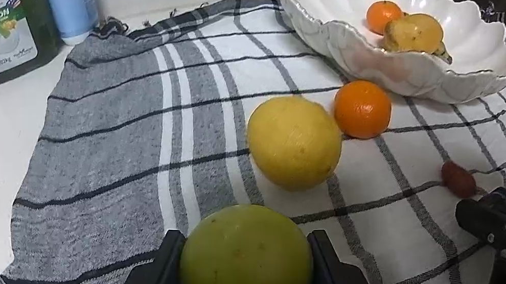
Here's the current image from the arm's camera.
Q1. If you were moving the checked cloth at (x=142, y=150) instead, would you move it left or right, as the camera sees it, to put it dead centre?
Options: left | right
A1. right

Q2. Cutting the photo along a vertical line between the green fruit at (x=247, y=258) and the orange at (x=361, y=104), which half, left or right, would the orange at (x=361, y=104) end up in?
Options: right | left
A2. right

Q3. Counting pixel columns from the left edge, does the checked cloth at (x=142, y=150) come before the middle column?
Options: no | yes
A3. yes

